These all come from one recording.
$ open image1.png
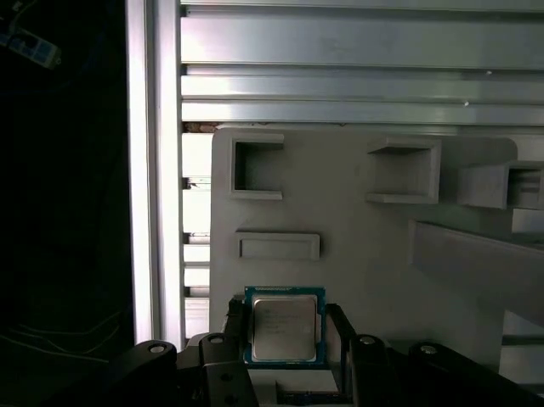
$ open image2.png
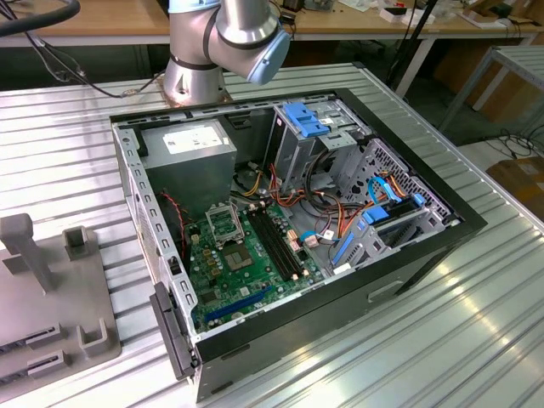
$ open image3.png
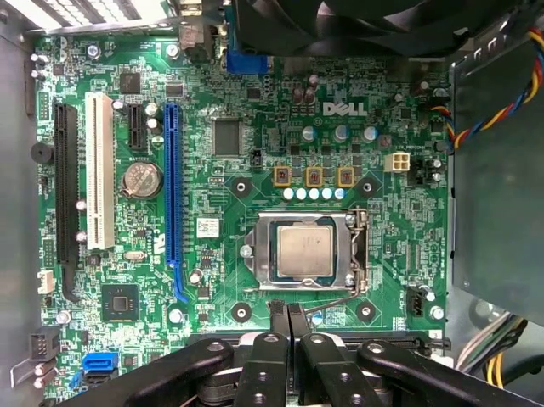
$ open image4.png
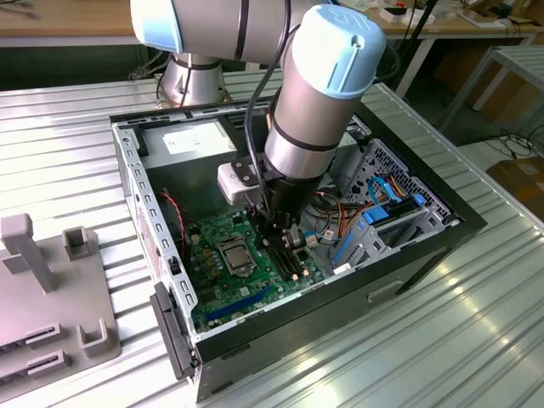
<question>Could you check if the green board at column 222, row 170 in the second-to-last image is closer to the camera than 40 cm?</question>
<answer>Yes</answer>
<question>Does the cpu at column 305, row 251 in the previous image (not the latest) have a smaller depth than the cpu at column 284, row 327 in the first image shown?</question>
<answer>No</answer>
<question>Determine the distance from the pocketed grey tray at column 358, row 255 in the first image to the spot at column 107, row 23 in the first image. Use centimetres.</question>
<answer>113.7 cm</answer>
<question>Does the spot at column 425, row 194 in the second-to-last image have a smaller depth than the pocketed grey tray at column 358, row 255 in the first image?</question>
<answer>Yes</answer>
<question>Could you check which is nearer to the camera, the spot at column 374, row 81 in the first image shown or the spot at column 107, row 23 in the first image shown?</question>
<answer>The spot at column 374, row 81 in the first image shown</answer>
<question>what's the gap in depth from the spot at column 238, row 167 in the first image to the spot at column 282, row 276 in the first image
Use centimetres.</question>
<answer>3.2 cm</answer>
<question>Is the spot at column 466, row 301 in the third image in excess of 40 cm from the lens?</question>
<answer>No</answer>
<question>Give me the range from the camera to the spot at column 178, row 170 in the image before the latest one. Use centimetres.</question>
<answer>19.1 cm</answer>
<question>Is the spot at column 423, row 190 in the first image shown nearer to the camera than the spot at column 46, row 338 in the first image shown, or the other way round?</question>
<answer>The spot at column 423, row 190 in the first image shown</answer>
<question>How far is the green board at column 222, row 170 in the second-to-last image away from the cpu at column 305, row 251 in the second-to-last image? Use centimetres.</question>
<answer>6.8 cm</answer>
